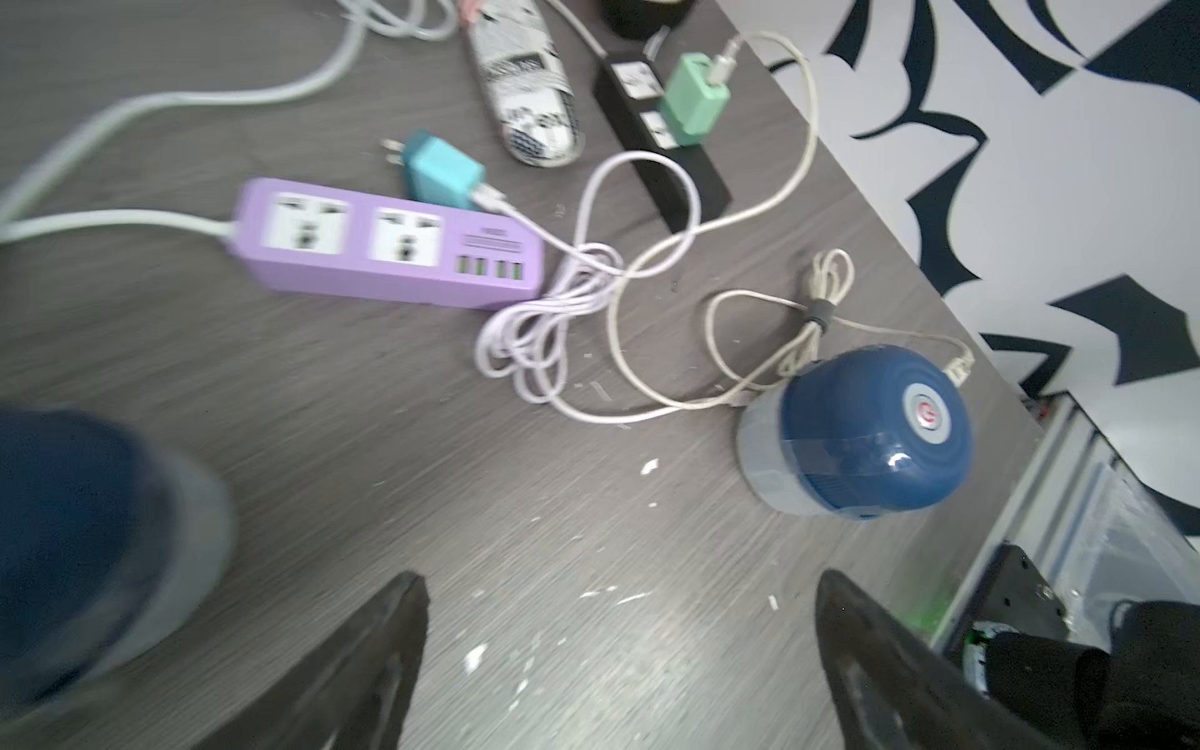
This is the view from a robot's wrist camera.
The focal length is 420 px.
- the purple power strip seen at (322, 240) grip opening: 2 inches.
- the purple power strip seen at (322, 240) distance from viewpoint: 9 inches.
